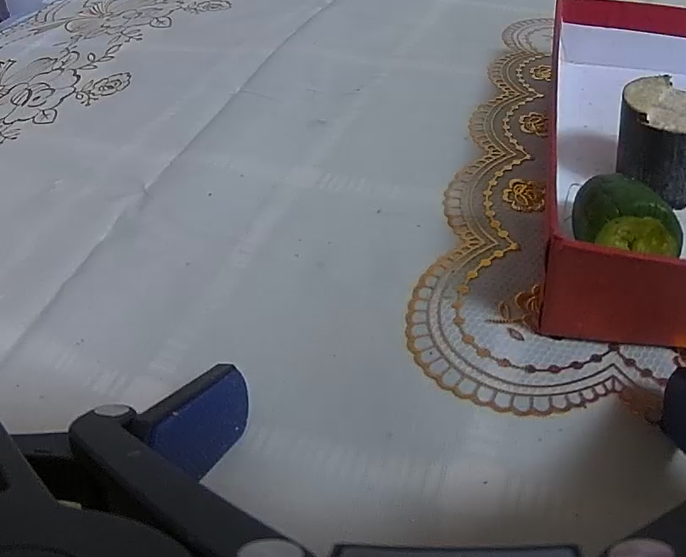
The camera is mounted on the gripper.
- how far away is point (368, 445) from the camera in this shot
Answer in cm.
= 14.5
- Next: point (542, 436) or point (641, 37), which is closer to the camera?
= point (542, 436)
- As seen in the photo, which lies farther from the camera: point (515, 461) or point (385, 252)?
= point (385, 252)
